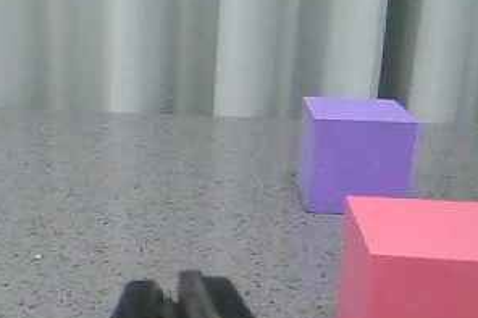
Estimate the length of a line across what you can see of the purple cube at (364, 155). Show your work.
Physical size ≈ 6.9 cm
Edge pixels: (300, 153), (414, 158)
Size in pixels = sqrt((414 - 300)^2 + (158 - 153)^2) = 114 px
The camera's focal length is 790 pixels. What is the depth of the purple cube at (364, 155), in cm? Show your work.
Depth = focal length * physical size / size in pixels = 790 * 6.9 / 114 = 47.8 cm
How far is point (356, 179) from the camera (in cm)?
47.8
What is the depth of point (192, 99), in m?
0.737
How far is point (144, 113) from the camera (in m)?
0.716
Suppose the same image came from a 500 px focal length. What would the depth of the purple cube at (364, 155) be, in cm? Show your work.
Depth = focal length * physical size / size in pixels = 500 * 6.9 / 114 = 30.3 cm
